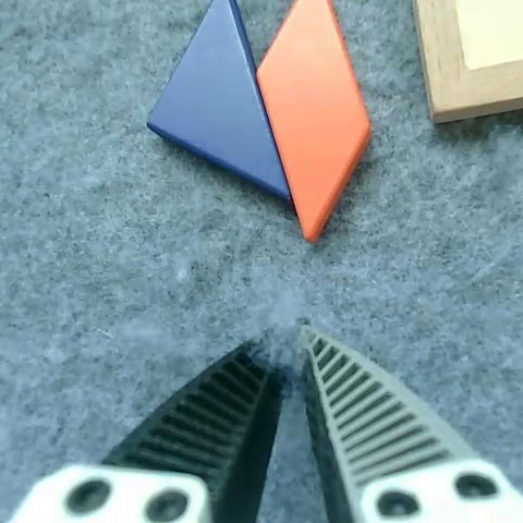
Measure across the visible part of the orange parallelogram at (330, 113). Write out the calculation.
Physical span ≈ 2.5 cm
Edge pixels: (272, 131), (363, 104)
Span in the image = √((363 − 272)² + (131 − 104)²) = 95 px
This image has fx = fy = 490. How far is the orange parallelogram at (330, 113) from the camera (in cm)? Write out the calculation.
Distance from the camera = focal length × physical span ÷ span in the image = 490 × 2.5 ÷ 95 = 12.9 cm
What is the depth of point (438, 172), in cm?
13.5
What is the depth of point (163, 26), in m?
0.152
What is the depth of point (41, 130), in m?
0.155
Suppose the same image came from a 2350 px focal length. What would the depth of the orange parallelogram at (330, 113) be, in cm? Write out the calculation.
Distance from the camera = focal length × physical span ÷ span in the image = 2350 × 2.5 ÷ 95 = 61.8 cm
